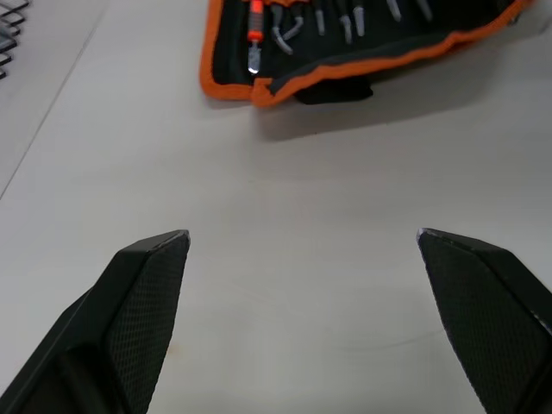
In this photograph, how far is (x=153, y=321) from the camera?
7.6cm

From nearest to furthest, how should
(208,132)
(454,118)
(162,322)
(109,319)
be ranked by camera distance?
(109,319) < (162,322) < (454,118) < (208,132)

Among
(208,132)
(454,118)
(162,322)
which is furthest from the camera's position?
(208,132)

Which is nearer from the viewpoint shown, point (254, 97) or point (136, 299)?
point (136, 299)

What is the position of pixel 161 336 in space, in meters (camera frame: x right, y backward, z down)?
(-0.027, -0.081, 0.031)

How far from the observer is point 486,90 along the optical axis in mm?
166

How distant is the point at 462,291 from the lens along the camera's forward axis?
0.081 m

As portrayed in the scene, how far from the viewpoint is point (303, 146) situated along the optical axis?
18.2 cm

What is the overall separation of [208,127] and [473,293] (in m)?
0.169

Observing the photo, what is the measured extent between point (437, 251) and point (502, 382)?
0.033m

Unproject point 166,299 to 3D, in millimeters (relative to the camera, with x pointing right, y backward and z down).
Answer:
(-27, -84, 23)

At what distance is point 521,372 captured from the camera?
62mm

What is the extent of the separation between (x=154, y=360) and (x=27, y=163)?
0.766 ft

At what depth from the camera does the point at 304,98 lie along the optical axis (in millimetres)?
198

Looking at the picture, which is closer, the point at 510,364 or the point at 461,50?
the point at 510,364

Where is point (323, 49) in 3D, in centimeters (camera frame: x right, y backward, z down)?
(3.0, -21.9, -10.1)

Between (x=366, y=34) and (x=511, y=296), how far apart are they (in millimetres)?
198

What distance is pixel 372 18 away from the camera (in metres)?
0.220

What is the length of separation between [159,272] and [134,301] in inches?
0.53

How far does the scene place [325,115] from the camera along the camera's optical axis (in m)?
0.189

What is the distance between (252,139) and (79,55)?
22.5cm

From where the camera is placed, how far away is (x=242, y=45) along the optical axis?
23.6cm

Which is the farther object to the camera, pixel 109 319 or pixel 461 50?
pixel 461 50
